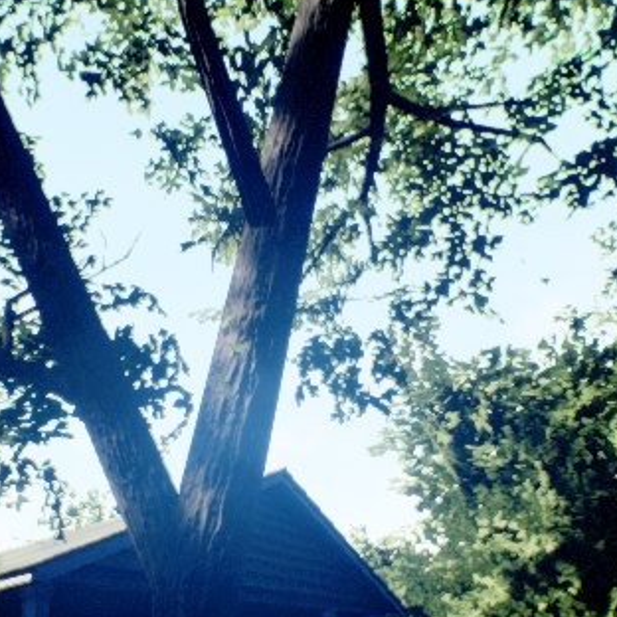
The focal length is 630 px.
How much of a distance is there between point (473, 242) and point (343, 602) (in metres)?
11.1

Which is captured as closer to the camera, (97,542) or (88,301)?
(88,301)

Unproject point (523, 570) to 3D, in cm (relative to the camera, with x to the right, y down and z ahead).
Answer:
(193, 239, 562)

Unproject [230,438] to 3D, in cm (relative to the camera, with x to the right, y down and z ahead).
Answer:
(-19, 32, 150)

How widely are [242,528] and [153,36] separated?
9.31ft

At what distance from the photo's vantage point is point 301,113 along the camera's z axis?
1918 mm

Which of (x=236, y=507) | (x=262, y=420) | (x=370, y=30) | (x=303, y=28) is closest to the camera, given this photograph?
(x=236, y=507)

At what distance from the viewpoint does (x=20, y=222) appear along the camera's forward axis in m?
1.72

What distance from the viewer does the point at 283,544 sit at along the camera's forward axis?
11.1m

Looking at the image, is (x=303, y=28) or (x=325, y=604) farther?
(x=325, y=604)

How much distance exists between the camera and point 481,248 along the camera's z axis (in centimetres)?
360

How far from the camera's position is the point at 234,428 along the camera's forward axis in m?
1.51

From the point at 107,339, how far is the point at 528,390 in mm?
5977

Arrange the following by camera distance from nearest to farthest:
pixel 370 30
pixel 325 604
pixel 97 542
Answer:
1. pixel 370 30
2. pixel 97 542
3. pixel 325 604

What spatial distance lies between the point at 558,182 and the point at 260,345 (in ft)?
8.68

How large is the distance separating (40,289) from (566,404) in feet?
17.4

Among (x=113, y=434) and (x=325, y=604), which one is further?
(x=325, y=604)

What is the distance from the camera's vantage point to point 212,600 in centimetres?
134

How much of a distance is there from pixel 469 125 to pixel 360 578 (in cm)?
1194

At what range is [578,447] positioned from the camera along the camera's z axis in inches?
205

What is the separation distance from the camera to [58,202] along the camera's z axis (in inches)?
122

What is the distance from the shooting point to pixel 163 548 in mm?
1393

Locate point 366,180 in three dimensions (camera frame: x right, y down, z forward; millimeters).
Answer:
(308, -679, 3788)
